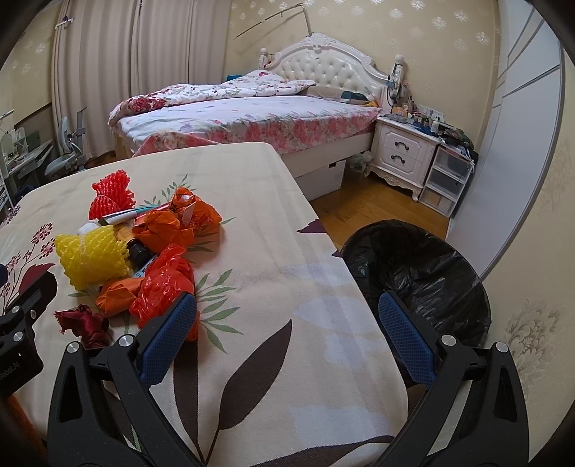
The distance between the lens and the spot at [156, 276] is 12 centimeters.
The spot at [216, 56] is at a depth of 228 centimeters.
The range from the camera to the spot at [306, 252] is 21 centimeters.
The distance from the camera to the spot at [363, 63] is 159 centimeters.
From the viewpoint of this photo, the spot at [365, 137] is 154 centimeters away.
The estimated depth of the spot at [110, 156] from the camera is 201 centimeters.
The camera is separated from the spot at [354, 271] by 32 centimeters.
